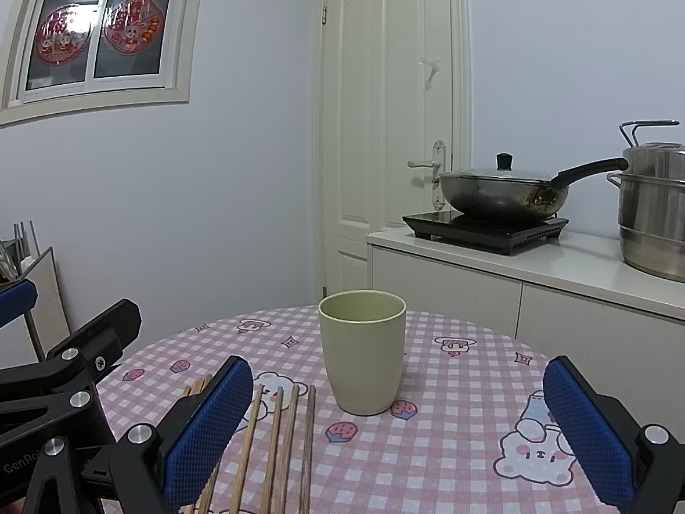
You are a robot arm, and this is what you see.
How far away from the viewer does the steel steamer pot sit? Answer in centimeters. Return JSON.
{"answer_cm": 46.5}
Tell me which of the cup and the wok sits nearer to the lens. Return JSON.
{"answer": "cup"}
3 cm wide hole, the cup pass or not
Return JSON.
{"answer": false}
Can u tell how long the cup is
Answer in centimeters. Return JSON.
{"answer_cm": 12.2}
How far does the camera sit from the white counter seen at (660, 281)? Answer in centimeters. Return JSON.
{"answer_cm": 49.5}
